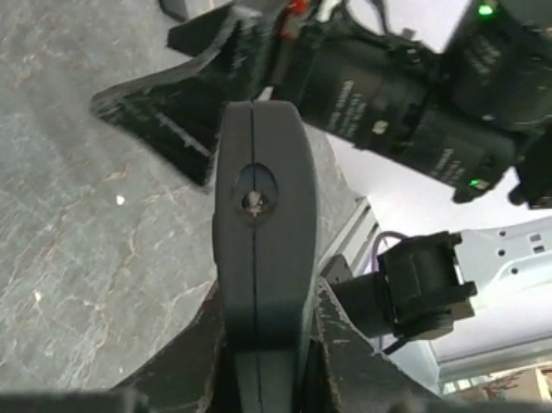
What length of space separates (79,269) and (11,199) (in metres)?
0.054

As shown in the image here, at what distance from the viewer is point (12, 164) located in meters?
0.314

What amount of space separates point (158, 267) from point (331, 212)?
1.200 feet

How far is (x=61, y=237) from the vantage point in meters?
0.328

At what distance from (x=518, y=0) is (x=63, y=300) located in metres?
0.259

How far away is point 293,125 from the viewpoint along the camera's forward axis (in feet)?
0.263

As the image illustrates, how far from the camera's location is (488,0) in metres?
0.219

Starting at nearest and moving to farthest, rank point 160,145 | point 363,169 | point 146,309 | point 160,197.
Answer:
point 160,145
point 146,309
point 160,197
point 363,169

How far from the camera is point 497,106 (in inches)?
9.66

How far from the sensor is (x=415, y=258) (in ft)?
1.708

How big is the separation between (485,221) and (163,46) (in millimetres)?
539

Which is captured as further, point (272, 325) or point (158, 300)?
point (158, 300)

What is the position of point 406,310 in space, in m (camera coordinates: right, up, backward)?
(0.115, -0.092, -0.512)

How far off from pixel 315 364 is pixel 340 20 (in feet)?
0.729

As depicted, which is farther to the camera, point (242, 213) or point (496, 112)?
point (496, 112)

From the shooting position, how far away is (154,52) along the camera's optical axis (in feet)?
1.583

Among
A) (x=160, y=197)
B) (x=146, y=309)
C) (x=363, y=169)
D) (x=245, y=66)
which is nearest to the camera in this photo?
(x=245, y=66)

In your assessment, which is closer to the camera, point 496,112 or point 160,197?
point 496,112

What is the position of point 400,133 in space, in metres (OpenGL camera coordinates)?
(0.060, 0.035, -0.283)

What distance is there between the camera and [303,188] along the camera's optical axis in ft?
0.251

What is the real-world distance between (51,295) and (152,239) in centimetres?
10.0

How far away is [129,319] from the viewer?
0.352 m

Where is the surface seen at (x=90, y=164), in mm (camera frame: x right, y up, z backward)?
(-116, 26, -368)
